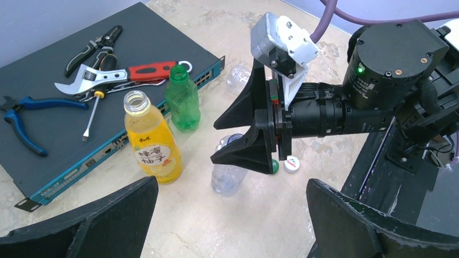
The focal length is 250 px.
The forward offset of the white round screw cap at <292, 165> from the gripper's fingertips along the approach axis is 9 in.
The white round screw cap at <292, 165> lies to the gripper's right.
